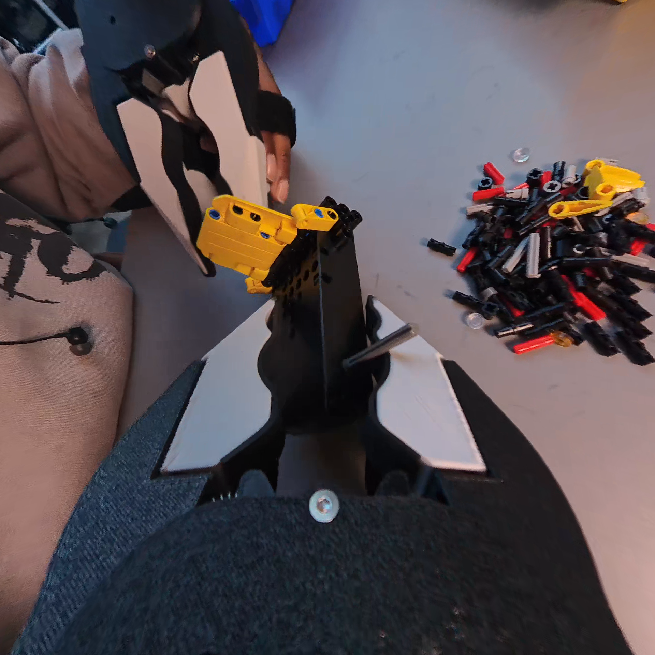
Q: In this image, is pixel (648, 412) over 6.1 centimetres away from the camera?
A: yes
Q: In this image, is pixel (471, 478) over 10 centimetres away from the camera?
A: no
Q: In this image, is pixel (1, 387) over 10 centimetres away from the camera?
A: yes
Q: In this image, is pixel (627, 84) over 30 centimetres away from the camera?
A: no
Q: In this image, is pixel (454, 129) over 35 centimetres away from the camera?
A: no
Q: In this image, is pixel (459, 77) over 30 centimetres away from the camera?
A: no
